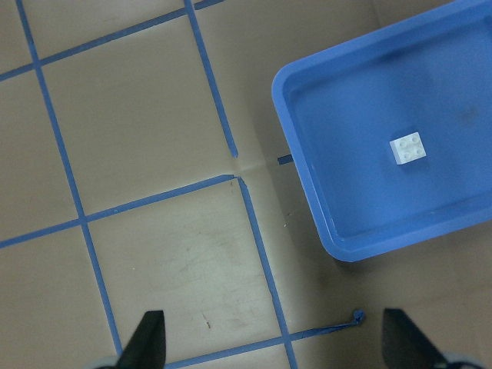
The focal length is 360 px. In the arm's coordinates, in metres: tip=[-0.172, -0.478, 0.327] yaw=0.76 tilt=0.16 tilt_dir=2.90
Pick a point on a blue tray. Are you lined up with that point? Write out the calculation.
Blue tray: pixel (416, 74)
Spot straight below the gripper: (280, 232)
Offset right in the picture ≈ 0.184 m
Offset up in the picture ≈ 0.208 m
Picture right, in the arm's axes = (cos(yaw), sin(yaw)) = (cos(0.76), sin(0.76)) = (0.725, 0.689)
Picture up, in the arm's axes = (-sin(yaw), cos(yaw)) = (-0.689, 0.725)
Move = offset right × picture right + offset up × picture up = 0.184 × (0.725, 0.689) + 0.208 × (-0.689, 0.725) = (-0.010, 0.278) m
Target = tip + move = (-0.172, -0.478) + (-0.010, 0.278) = (-0.182, -0.200) m
Length of the move = √((-0.010)² + 0.278²) = 0.278 m
Lined up (within 0.02 m)? 0.278 ≥ 0.02, so no
